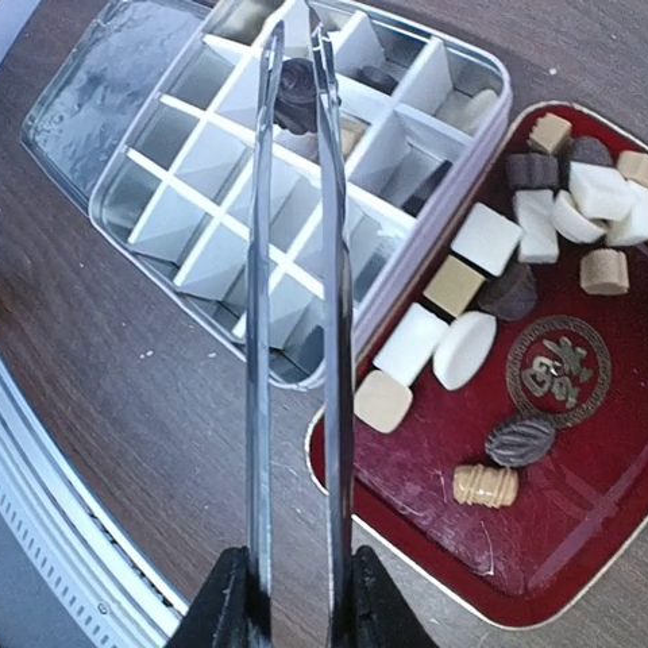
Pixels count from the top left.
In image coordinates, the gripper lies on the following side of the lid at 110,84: right.
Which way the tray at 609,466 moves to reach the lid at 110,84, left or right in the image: left.
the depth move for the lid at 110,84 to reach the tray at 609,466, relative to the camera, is closer
